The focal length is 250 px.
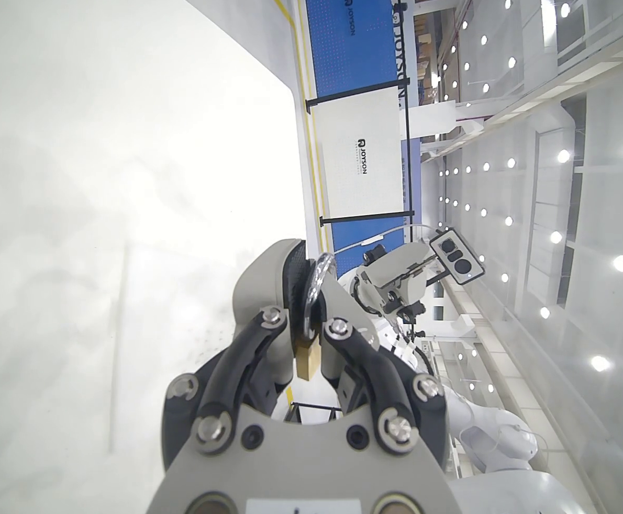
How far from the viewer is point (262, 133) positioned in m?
0.509

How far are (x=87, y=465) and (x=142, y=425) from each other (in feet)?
0.188

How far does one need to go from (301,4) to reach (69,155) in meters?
3.871

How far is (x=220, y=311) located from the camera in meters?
0.375

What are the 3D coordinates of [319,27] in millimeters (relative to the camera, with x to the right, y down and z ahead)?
(86, -2647, 2822)

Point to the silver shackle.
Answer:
(316, 283)

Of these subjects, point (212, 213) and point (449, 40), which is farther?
point (449, 40)

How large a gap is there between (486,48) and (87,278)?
8196 mm

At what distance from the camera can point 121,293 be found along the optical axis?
9.15 inches

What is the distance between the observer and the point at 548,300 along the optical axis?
191.80 inches

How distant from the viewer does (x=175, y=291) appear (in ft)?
0.965

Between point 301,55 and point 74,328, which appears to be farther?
point 301,55

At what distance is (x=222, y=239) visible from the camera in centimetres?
38.4

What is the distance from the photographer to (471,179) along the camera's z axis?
22.911 feet

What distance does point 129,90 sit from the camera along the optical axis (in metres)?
0.239

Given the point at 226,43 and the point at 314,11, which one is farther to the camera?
the point at 314,11

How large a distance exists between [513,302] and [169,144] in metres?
7.546

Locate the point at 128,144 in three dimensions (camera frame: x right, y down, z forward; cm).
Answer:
(-18.1, -11.1, 24.1)

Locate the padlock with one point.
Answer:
[308, 360]
